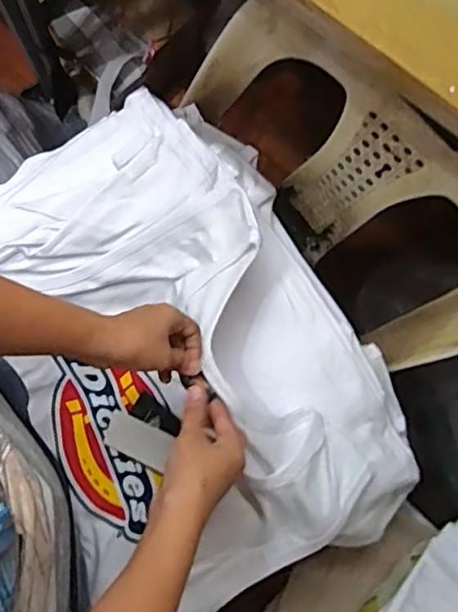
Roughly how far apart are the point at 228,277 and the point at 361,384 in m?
0.179

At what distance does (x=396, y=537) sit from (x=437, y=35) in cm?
59.3

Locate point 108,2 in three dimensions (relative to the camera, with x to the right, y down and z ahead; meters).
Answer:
(-0.235, -0.595, 1.080)

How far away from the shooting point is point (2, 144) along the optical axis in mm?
982

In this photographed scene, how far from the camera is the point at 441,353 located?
25.70 inches

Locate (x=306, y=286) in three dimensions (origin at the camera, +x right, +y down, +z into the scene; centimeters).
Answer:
(8.0, -2.5, 66.1)

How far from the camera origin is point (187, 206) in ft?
2.030

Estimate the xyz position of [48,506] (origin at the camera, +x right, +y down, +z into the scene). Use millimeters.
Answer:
(-119, 127, 406)

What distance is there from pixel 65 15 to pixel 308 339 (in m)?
0.854

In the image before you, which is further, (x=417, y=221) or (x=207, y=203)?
(x=417, y=221)

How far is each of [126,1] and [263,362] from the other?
0.799 meters

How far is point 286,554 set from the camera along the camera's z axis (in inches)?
25.49

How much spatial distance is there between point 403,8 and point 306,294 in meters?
0.316

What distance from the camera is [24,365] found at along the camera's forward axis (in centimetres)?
66.1

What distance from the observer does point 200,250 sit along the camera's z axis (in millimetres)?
623

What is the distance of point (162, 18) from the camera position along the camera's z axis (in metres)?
1.060

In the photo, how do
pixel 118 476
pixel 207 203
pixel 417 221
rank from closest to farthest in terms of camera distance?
pixel 207 203, pixel 118 476, pixel 417 221

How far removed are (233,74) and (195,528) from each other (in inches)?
17.27

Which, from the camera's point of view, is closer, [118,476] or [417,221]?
[118,476]

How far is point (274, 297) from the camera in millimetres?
653

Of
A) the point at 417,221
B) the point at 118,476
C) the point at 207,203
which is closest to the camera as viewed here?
the point at 207,203

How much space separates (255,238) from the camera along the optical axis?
1.808 ft
